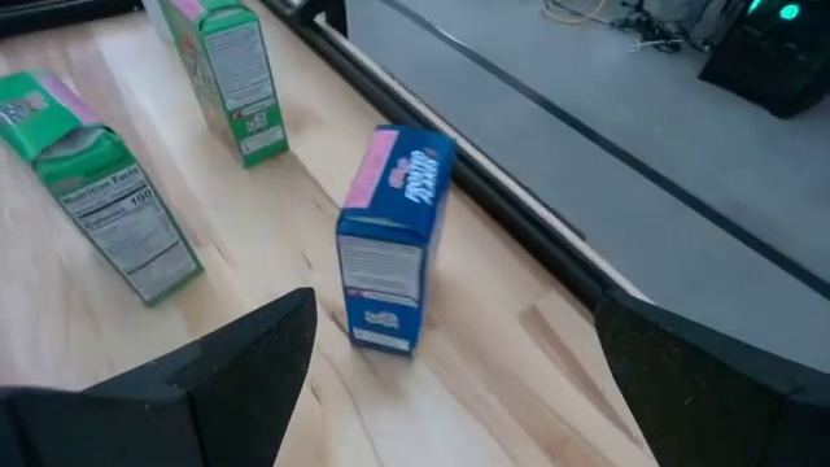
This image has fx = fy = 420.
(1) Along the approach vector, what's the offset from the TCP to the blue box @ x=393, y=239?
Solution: About 0.070 meters
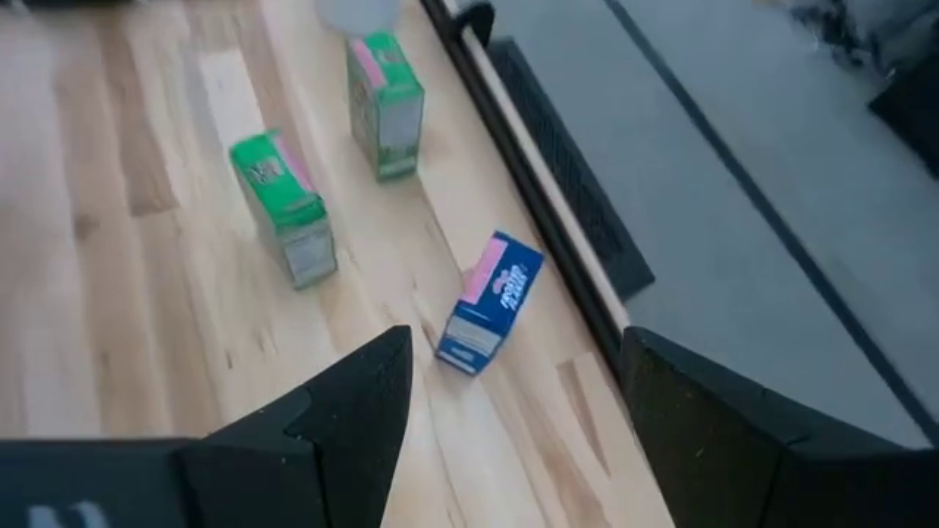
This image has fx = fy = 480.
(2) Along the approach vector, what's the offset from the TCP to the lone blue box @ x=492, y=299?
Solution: About 0.197 meters
